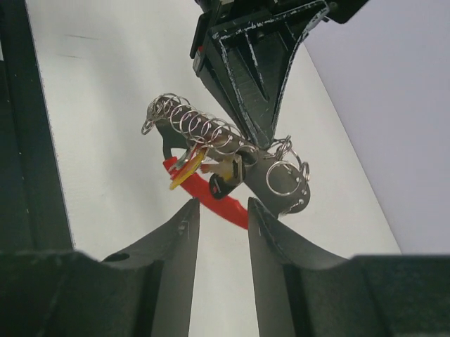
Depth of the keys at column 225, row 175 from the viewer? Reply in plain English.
Looks like 199 millimetres.
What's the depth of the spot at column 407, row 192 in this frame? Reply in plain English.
660 millimetres from the camera.
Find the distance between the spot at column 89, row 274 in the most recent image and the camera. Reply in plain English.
I'd say 38 millimetres.
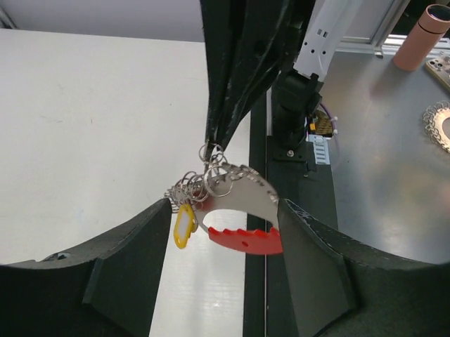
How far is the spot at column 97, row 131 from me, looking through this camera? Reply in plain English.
That's 580 millimetres.
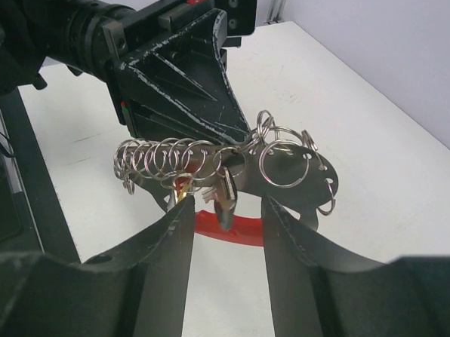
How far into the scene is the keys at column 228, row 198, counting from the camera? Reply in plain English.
About 163 millimetres.
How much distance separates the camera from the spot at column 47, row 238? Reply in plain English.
379 millimetres, roughly.
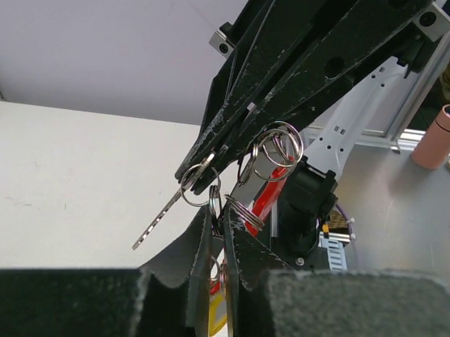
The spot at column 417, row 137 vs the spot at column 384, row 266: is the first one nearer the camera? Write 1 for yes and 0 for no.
0
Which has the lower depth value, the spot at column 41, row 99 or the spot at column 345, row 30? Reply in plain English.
Going with the spot at column 345, row 30.
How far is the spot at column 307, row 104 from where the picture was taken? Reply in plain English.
171 millimetres from the camera.
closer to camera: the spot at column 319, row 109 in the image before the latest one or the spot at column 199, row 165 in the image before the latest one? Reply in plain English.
The spot at column 199, row 165 in the image before the latest one is closer.
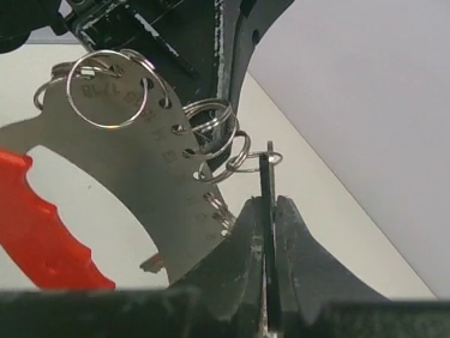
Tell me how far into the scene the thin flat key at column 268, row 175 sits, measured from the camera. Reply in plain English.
That's 153 millimetres.
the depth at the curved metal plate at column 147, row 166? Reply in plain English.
156 millimetres or so.
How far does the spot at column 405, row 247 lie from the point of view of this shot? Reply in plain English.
Maybe 775 millimetres.
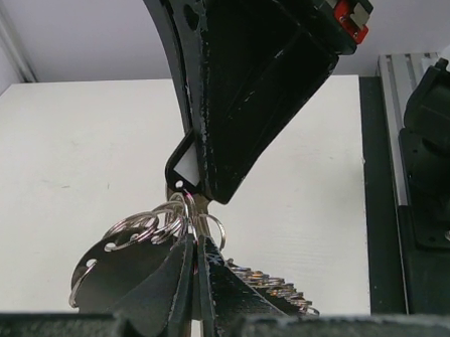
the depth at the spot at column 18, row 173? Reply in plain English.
604 millimetres or so.
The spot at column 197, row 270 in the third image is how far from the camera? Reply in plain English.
Depth: 380 millimetres.
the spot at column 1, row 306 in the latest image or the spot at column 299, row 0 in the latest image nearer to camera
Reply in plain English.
The nearer one is the spot at column 299, row 0 in the latest image.
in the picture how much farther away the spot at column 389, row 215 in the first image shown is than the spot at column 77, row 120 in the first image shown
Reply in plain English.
320 millimetres farther.
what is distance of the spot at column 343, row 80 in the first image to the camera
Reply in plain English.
I'd say 750 millimetres.
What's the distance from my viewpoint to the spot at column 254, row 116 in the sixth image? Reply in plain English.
Approximately 174 millimetres.
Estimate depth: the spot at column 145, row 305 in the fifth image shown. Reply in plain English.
Looks like 35 millimetres.
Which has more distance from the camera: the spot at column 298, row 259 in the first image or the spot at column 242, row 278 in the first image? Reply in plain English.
The spot at column 242, row 278 in the first image is farther.
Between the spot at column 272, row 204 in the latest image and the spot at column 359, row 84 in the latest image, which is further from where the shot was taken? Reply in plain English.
Farther: the spot at column 359, row 84 in the latest image
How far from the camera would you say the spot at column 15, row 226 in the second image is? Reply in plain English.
Its depth is about 480 millimetres.
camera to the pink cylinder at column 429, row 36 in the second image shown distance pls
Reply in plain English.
I'd say 611 millimetres.
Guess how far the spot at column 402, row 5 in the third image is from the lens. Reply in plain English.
587 millimetres, roughly.
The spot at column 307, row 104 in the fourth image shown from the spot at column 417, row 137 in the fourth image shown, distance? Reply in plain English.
Roughly 770 millimetres.
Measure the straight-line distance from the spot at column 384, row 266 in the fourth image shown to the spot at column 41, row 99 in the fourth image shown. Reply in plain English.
Just about 885 millimetres.
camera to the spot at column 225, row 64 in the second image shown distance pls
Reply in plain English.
About 175 millimetres.
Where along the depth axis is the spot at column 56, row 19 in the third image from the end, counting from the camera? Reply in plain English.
Depth: 679 millimetres.
